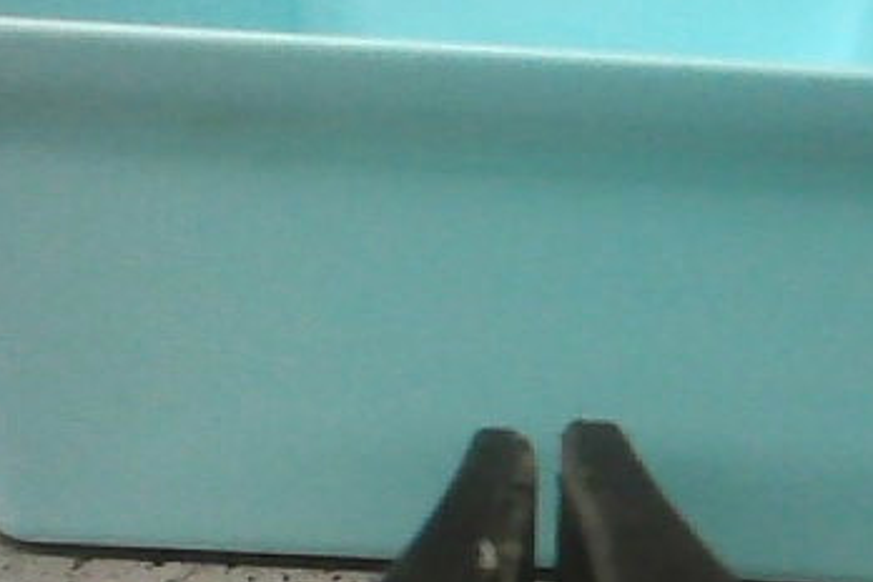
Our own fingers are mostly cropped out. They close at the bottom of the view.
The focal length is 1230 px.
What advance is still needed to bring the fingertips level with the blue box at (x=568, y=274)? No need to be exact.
Around 0.08 metres.

